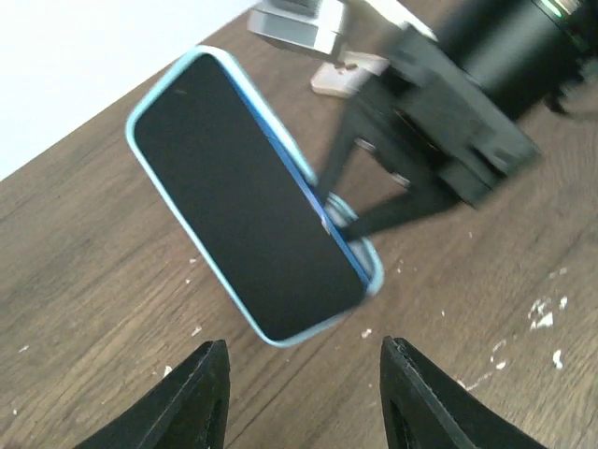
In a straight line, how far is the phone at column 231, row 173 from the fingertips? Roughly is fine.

about 5 in

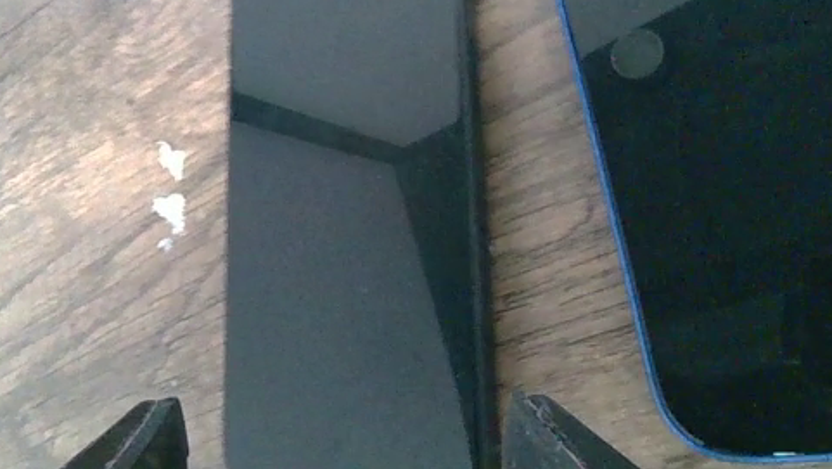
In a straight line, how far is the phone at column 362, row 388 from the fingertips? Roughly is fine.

about 2 in

